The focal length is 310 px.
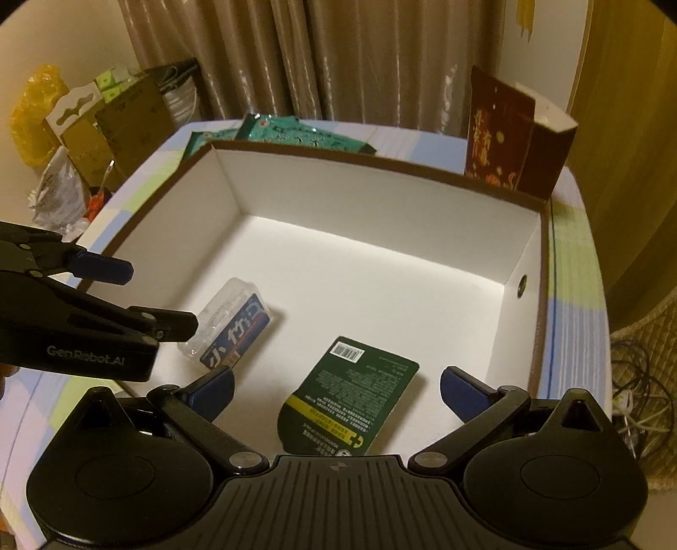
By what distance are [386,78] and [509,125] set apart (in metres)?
1.11

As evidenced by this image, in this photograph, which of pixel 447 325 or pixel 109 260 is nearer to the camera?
pixel 109 260

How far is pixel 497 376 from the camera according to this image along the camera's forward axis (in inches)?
8.43

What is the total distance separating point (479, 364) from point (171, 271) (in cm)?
32.3

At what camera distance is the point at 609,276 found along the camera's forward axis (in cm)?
53.1

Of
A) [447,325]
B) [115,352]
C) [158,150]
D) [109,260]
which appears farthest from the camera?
[158,150]

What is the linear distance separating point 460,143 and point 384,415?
42.8 centimetres

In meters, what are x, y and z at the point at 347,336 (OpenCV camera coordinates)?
(0.008, 0.040, 0.287)

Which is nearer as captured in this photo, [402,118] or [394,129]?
[394,129]

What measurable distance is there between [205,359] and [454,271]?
0.813 ft

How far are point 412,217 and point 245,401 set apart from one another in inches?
8.79

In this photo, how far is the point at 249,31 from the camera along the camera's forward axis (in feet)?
3.26

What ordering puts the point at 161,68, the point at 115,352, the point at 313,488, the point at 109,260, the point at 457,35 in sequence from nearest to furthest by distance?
the point at 313,488 < the point at 115,352 < the point at 109,260 < the point at 457,35 < the point at 161,68

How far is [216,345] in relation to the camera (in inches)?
9.50

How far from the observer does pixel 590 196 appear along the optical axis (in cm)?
41.7

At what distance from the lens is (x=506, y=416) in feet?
0.24

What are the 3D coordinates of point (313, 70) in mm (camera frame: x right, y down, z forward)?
(-102, -923, 1082)

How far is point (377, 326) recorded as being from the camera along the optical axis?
0.945 ft

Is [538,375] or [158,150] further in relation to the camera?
[158,150]

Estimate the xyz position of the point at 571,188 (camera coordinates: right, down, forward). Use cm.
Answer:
(36.0, -16.0, 37.1)

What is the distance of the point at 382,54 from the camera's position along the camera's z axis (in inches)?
39.52

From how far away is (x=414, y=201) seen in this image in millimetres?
261

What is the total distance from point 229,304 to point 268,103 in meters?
1.41
